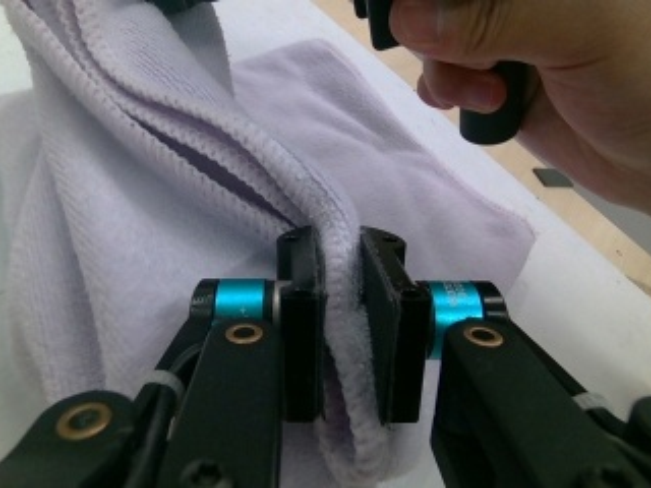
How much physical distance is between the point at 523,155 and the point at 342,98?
0.21 m

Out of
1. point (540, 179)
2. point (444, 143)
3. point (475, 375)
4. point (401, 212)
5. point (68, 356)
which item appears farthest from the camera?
point (540, 179)

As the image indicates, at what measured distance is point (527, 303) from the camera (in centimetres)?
26.2

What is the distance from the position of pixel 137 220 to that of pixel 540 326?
0.759 feet

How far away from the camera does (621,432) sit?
5.8 cm

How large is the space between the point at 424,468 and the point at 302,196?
128mm

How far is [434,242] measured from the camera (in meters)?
0.23

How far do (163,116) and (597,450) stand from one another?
10.6 cm

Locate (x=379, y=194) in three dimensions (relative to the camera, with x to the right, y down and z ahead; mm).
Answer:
(29, -27, 245)

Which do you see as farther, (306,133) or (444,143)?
(444,143)

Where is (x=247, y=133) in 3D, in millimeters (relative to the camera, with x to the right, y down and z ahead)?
(-18, -26, 102)

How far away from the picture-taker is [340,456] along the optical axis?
0.283 feet

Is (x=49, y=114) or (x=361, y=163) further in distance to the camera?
(x=361, y=163)

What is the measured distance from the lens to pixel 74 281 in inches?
4.12

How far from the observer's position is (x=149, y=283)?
0.304ft

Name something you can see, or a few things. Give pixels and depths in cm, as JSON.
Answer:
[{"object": "towel", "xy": [169, 184], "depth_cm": 10.9}]

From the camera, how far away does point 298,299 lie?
0.240 feet

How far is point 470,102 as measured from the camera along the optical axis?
0.16 m
